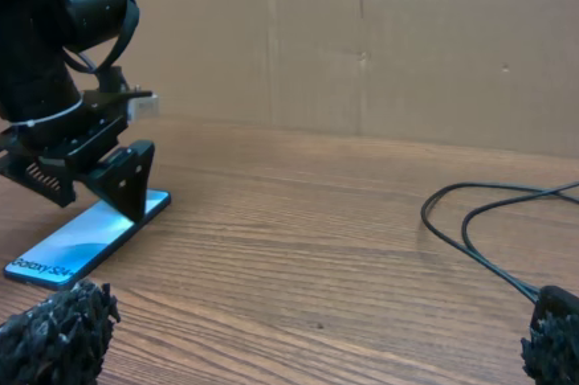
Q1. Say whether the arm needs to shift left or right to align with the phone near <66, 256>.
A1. left

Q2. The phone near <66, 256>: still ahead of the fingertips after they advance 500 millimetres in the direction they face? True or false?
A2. False

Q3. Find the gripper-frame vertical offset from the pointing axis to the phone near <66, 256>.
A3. Down by 184 millimetres

